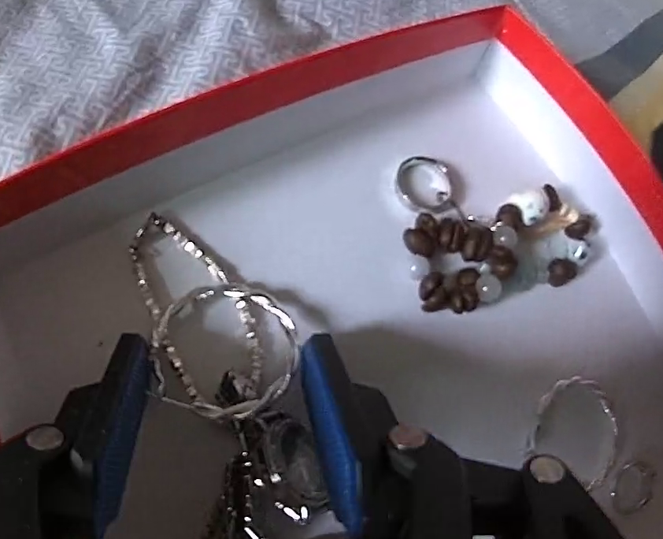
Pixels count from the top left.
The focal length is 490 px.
From where the picture was taken, the point at [445, 195] is about 156 mm away.
Between the point at [483, 37] and the point at [583, 75], the one that lies farther from the camera is the point at [583, 75].
The point at [175, 97] lies at roughly 148 mm from the camera.
The point at [22, 53] appears at a camera distance of 144 mm.
